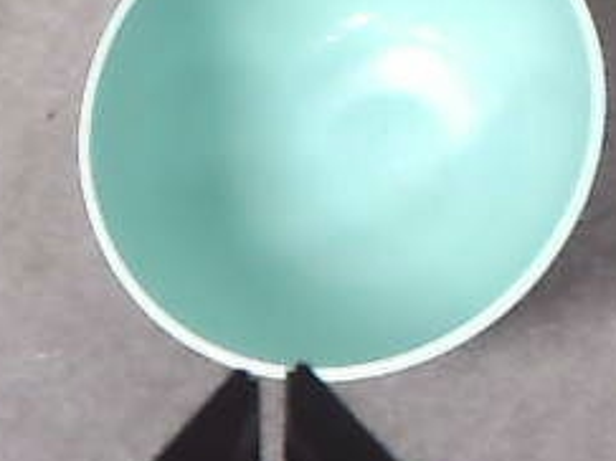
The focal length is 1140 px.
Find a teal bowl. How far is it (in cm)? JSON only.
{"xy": [346, 122], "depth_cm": 30.2}
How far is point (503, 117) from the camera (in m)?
0.281
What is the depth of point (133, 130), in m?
0.274
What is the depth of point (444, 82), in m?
0.294
